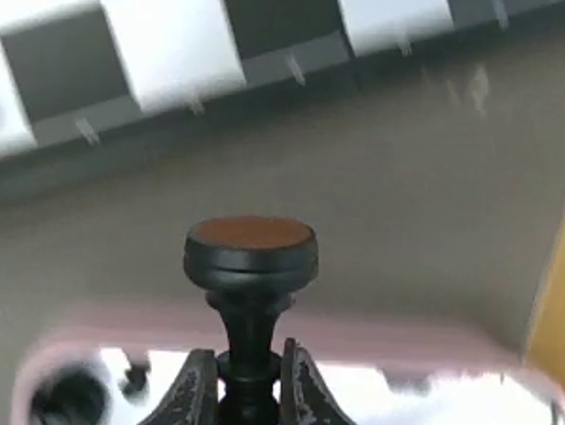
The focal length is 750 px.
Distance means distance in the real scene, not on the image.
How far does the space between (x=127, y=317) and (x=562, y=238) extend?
0.17m

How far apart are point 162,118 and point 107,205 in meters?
0.04

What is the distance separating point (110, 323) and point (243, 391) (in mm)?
139

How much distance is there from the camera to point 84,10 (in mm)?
233

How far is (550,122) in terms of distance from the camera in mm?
284

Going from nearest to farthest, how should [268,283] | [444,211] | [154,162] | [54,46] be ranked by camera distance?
1. [268,283]
2. [54,46]
3. [154,162]
4. [444,211]

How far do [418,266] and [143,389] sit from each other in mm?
113

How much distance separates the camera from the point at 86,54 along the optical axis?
0.772 feet

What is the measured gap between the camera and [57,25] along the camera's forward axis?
232 mm

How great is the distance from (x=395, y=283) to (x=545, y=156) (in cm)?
7.5

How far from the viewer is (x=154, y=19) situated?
23.7cm

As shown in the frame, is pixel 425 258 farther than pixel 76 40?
Yes

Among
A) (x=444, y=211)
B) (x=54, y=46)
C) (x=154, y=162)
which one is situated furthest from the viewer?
(x=444, y=211)

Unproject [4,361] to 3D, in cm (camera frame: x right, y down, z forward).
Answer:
(-10.2, 5.5, 26.7)

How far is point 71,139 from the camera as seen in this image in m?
0.24

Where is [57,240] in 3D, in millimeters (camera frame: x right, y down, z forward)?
(-80, 10, 263)

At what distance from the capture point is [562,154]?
0.941 ft

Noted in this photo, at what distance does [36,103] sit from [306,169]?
0.10 metres

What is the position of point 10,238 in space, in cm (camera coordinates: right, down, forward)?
(-9.6, 0.9, 26.0)

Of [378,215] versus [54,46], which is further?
[378,215]

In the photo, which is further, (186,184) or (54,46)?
(186,184)

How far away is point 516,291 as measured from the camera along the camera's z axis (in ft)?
0.97

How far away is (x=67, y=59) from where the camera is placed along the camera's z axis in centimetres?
23.4
